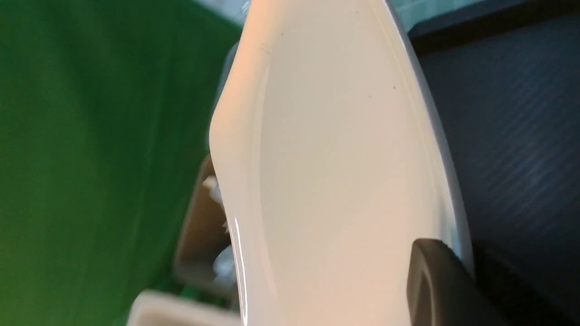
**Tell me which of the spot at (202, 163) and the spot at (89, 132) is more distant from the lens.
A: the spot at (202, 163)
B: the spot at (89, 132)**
A

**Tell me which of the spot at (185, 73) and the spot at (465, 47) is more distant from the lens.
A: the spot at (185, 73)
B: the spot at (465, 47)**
A

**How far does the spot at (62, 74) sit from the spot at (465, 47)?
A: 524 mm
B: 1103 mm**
A

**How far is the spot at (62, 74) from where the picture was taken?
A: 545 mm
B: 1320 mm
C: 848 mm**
A

